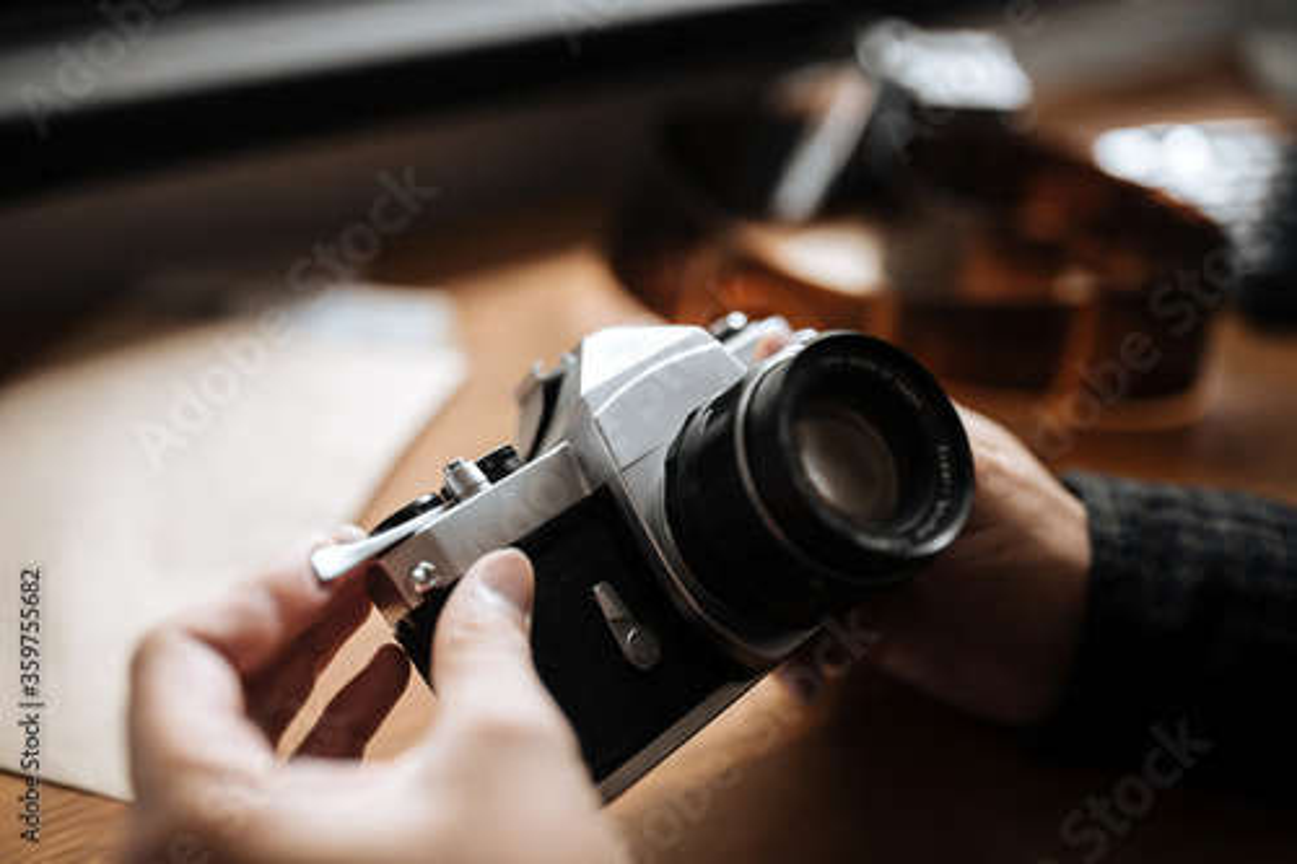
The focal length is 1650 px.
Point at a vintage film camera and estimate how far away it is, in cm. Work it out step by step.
Position in the image: (683, 520)
Opposite edges: (392, 624), (958, 421)
Size in the image = √((958 - 392)² + (624 - 421)²) = 601 px
True size ≈ 11.6 cm
Distance = focal length · true size / size in the image = 1650 · 11.6 / 601 = 31.8 cm
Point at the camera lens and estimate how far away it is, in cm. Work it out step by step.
Position in the image: (818, 481)
Opposite edges: (683, 559), (950, 406)
Size in the image = √((950 - 683)² + (559 - 406)²) = 308 px
True size ≈ 5.8 cm
Distance = focal length · true size / size in the image = 1650 · 5.8 / 308 = 31.1 cm
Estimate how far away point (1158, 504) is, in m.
0.378
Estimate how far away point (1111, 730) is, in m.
0.365
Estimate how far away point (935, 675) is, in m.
0.378
